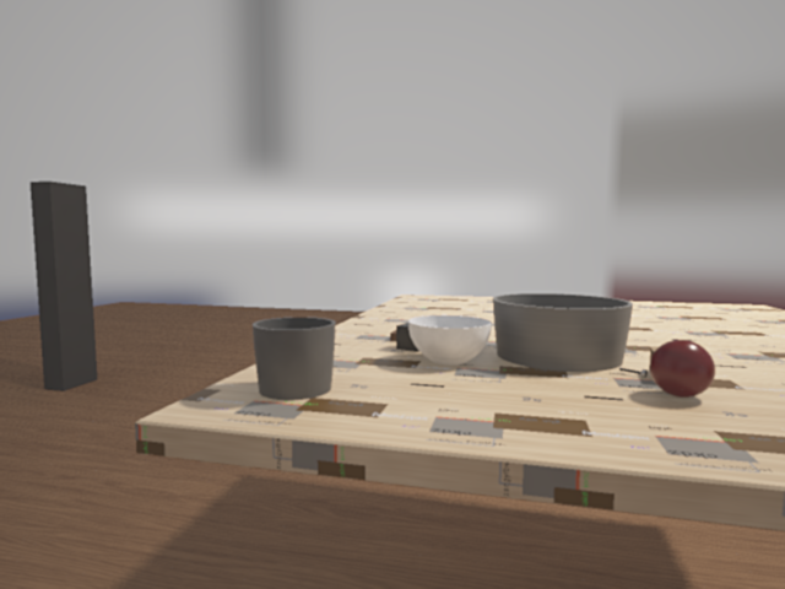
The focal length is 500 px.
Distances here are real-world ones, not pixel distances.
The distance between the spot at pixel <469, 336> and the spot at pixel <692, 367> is 0.226 metres.
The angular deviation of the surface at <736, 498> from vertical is 0 degrees.
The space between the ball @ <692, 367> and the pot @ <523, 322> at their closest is 0.071 metres.
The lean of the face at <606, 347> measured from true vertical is 7 degrees.
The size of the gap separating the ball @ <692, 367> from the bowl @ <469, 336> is 0.177 metres.
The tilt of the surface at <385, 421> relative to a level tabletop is 0 degrees.
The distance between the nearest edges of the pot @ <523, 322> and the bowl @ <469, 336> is 0.013 metres.
